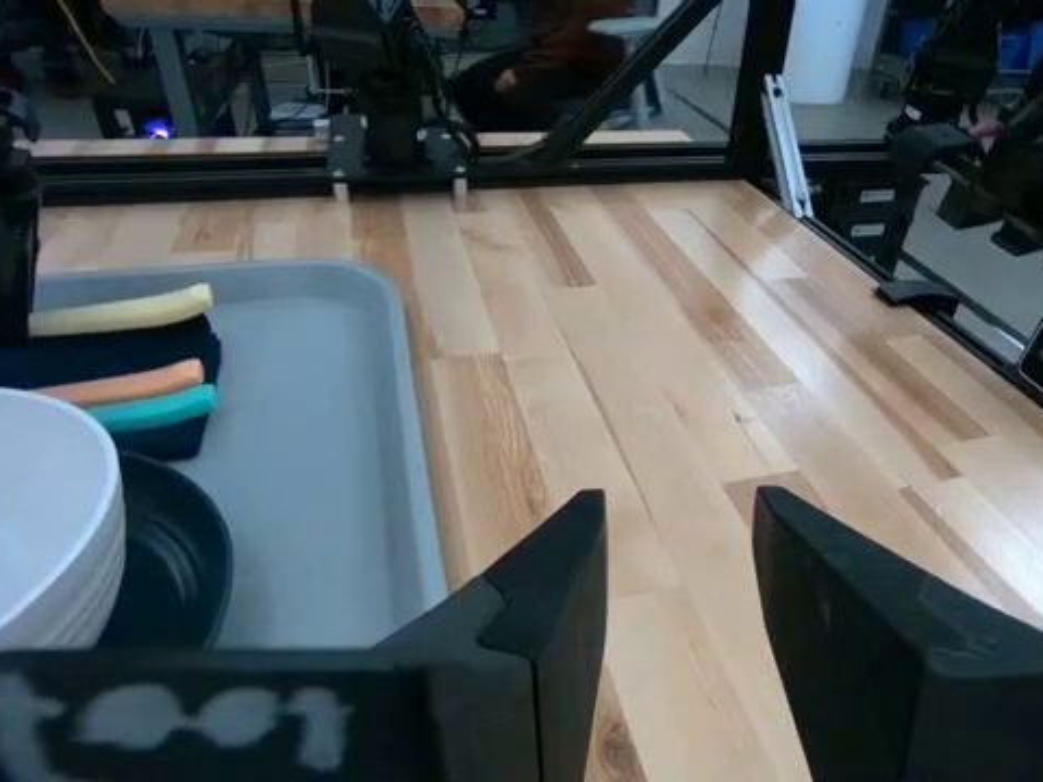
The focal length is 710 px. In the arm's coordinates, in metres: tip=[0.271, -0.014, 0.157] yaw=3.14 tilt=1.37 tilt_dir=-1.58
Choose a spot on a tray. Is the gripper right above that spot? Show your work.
Tray: at (307, 468)
Where the gripper would land: below the image
Error right in the image: about -0.162 m
Error up in the image: about 0.197 m
Image right, in the arm's axes = (cos(yaw), sin(yaw)) = (cos(3.14), sin(3.14)) = (-1.000, 0.002)
Image up, in the arm's axes = (-sin(yaw), cos(yaw)) = (-0.002, -1.000)
Move = error right * image right + error up * image up = -0.162 * (-1.000, 0.002) + 0.197 * (-0.002, -1.000) = (0.162, -0.197) m
Goal = tip + move = (0.271, -0.014) + (0.162, -0.197) = (0.433, -0.211) m
Length of the move = sqrt(0.162^2 + (-0.197)^2) = 0.255 m
Lined up (within 0.02 m)? 0.255 >= 0.02, so no
